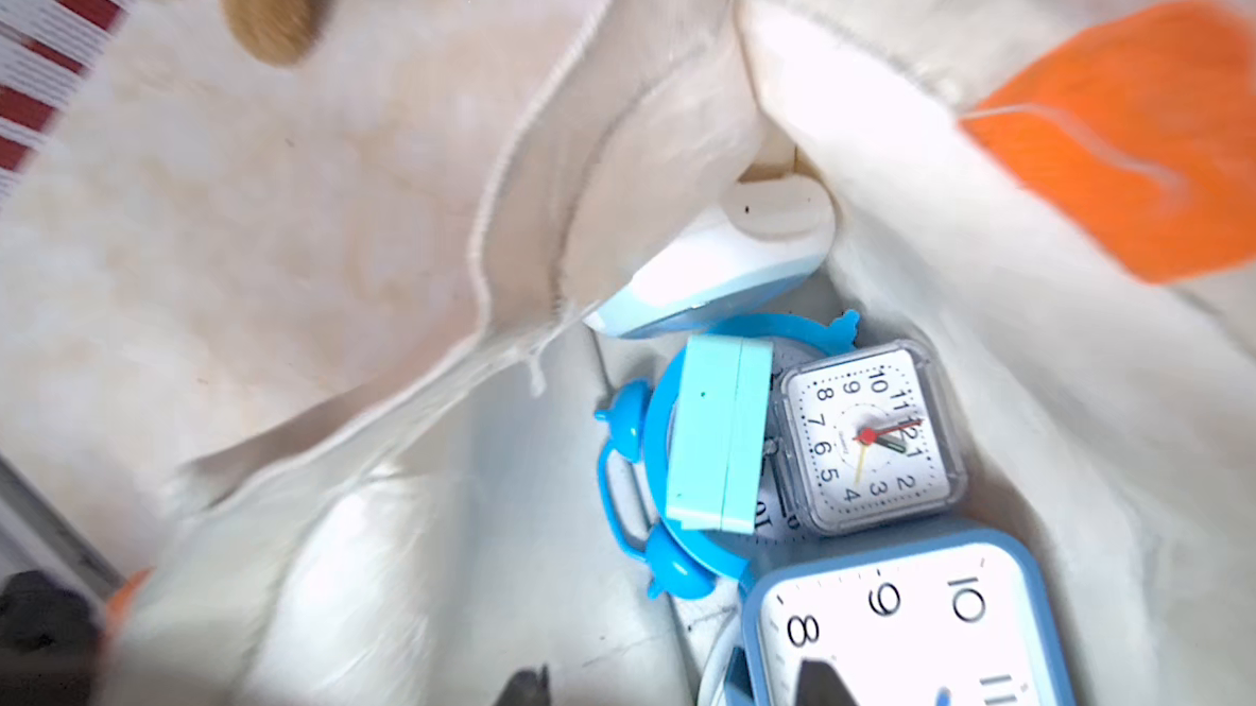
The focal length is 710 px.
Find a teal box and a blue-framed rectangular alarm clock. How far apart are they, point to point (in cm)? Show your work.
Teal box: pixel (724, 397), depth: about 24.8 cm
Blue-framed rectangular alarm clock: pixel (915, 605), depth: about 24.0 cm
Gap across the image: about 9.0 cm
Depth gap = 24.8 - 24.0 = 0.8 cm
Total distance = sqrt(gap across the image^2 + depth gap^2) = sqrt(9.0^2 + 0.8^2) = 9.0 cm
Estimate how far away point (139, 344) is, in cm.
39.8
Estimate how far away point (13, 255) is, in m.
0.425
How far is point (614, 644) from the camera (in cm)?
32.4
